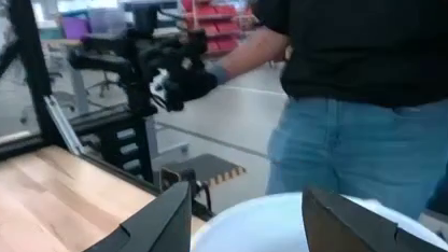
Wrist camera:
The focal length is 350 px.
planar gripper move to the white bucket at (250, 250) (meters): right 0.014, down 0.105
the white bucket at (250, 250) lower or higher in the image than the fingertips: lower
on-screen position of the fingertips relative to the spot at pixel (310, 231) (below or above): above
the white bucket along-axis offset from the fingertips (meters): 0.109
